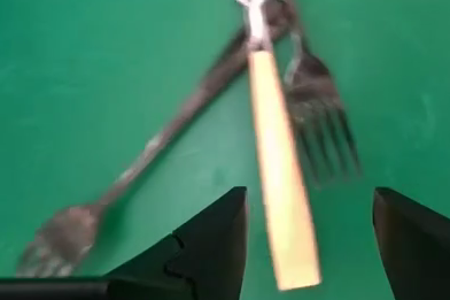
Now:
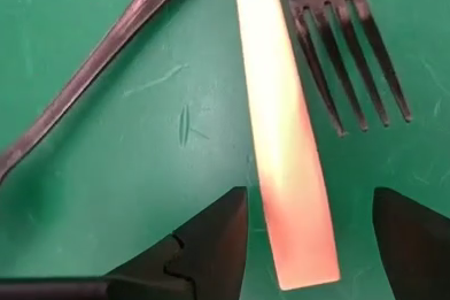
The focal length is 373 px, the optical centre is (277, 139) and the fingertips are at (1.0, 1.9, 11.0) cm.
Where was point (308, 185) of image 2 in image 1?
[299, 214]
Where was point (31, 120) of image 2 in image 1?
[118, 174]
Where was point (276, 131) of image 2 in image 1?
[278, 177]
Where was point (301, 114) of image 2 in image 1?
[294, 166]
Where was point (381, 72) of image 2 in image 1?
[346, 142]
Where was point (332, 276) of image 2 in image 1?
[316, 280]
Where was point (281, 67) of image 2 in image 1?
[281, 132]
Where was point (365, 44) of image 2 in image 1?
[337, 124]
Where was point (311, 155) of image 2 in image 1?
[302, 195]
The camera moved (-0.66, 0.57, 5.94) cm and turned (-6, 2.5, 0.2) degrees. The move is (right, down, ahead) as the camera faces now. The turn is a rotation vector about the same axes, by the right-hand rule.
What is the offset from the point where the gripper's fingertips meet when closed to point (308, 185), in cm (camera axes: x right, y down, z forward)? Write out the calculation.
Match in image 1: (299, 214)
Lens distortion: small
Corrected for the turn = (299, 214) rotated by (6, -2.5, -0.2) degrees = (283, 174)
Shift in x = 283 - 308 = -25 px
Pixels from centre = 283 - 277 = 6 px
Depth = (focal length · move right - pixels from centre · move ahead) / shift = (373 · (-0.66) - 6 · 5.94) / (-25) = (-246.18 - 35.64) / (-25) = -281.82 / (-25) = 11.3 cm
Right of the camera = (x - centre x) · depth / focal length = (308 - 277) · 11.3 / 373 = 0.9 cm
Down from the camera = (y - centre y) · depth / focal length = (185 - 139) · 11.3 / 373 = 1.4 cm
Offset = (right, down, depth) - fingertips = (0.9, 1.4, 11.3) - (1.0, 1.9, 11.0) = (-0.1, -0.5, 0.3) cm
Between the fingers? yes
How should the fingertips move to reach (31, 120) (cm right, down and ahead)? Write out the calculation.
Match in image 1: (118, 174)
Lens distortion: small
Corrected for the turn = (118, 174) rotated by (6, -2.5, -0.2) degrees = (99, 136)
Shift in x = 99 - 31 = 68 px
Pixels from centre = 99 - 277 = -178 px
Depth = (focal length · move right - pixels from centre · move ahead) / shift = (373 · (-0.66) - (-178) · 5.94) / 68 = (-246.18 - (-1057.32)) / 68 = 811.14 / 68 = 11.9 cm
Right of the camera = (x - centre x) · depth / focal length = (31 - 277) · 11.9 / 373 = -7.8 cm
Down from the camera = (y - centre y) · depth / focal length = (120 - 139) · 11.9 / 373 = -0.6 cm
Offset = (right, down, depth) - fingertips = (-7.8, -0.6, 11.9) - (1.0, 1.9, 11.0) = (-8.8, -2.5, 0.9) cm
Between the fingers? no
